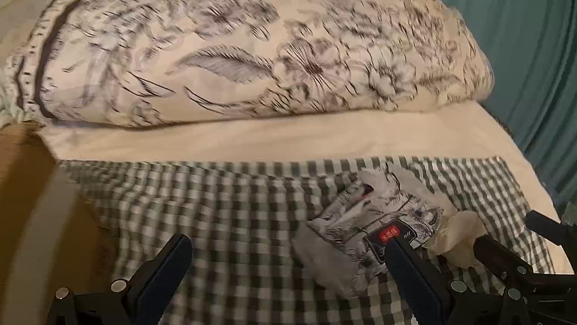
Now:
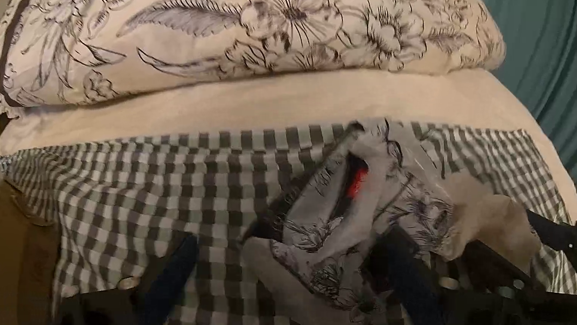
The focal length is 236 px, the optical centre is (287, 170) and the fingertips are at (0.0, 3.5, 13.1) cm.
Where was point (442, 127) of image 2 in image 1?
[424, 159]
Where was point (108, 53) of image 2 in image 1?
[158, 87]
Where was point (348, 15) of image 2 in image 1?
[354, 69]
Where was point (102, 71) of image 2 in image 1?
[151, 101]
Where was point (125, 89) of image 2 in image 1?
[170, 119]
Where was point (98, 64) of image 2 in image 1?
[147, 95]
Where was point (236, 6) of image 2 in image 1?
[268, 60]
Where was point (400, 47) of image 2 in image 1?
[395, 92]
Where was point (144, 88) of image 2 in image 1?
[186, 119]
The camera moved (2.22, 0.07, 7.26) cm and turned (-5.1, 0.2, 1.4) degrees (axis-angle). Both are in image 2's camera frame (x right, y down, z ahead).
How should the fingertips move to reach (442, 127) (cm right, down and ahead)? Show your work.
Match in image 1: (424, 159)
Lens distortion: too large to triangulate
Estimated depth ≈ 18.9 cm
Right of the camera ≈ 15.1 cm
Down from the camera ≈ -4.2 cm
Offset = (right, down, depth) - fingertips = (15.1, -4.2, 18.9) - (0.0, 3.5, 13.1) = (15.1, -7.7, 5.8) cm
Is that point where the fingertips would close? no
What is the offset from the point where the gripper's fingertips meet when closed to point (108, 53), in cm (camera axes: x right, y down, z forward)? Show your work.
Match in image 1: (158, 87)
Lens distortion: too large to triangulate
Estimated depth ≈ 17.5 cm
Right of the camera ≈ -19.4 cm
Down from the camera ≈ -12.6 cm
Offset = (right, down, depth) - fingertips = (-19.4, -12.6, 17.5) - (0.0, 3.5, 13.1) = (-19.4, -16.1, 4.4) cm
Is that point where the fingertips would close? no
